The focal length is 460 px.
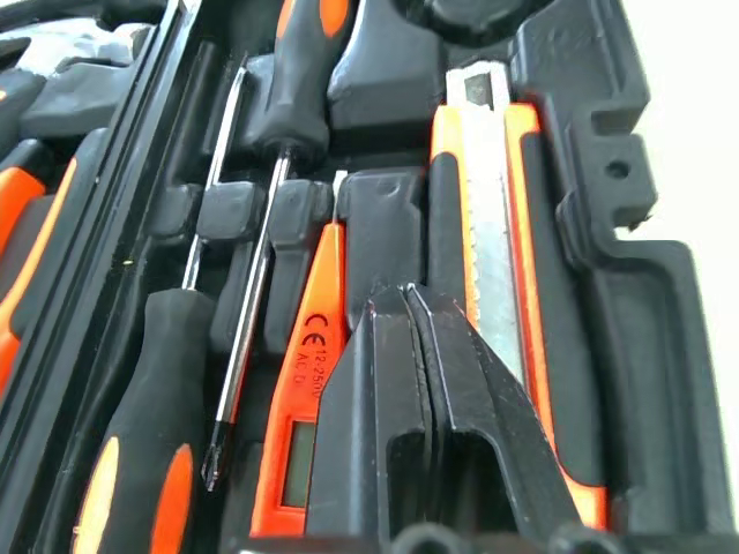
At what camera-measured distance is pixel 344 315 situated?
11.0 centimetres

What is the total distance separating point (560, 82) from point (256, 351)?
4.13 inches

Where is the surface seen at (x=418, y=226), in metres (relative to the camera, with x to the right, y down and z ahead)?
(0.012, -0.012, 0.113)

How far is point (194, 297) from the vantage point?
0.12 meters

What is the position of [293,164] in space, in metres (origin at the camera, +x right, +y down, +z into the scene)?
(-0.023, -0.035, 0.141)

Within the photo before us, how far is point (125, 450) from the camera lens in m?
0.10

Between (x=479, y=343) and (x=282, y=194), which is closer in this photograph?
(x=479, y=343)

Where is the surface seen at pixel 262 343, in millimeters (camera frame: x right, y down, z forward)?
(-27, 17, 118)

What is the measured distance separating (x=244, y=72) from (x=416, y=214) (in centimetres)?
9.1

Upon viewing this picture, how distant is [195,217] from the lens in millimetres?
138

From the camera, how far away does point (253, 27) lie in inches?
6.91

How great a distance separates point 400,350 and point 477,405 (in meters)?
0.01

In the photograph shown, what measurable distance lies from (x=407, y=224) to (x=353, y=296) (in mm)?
22

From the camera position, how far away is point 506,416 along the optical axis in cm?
6.2

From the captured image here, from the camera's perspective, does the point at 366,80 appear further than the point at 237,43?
No

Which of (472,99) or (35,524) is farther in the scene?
(472,99)

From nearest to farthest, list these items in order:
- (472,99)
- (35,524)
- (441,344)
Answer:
(441,344) < (35,524) < (472,99)

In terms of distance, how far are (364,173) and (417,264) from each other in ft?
0.10

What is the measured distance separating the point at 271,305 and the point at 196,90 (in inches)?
3.48

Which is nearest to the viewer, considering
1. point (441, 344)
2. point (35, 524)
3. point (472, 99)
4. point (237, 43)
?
point (441, 344)

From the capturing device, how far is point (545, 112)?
11.5cm

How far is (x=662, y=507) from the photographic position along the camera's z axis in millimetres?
77

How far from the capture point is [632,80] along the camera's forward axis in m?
0.11
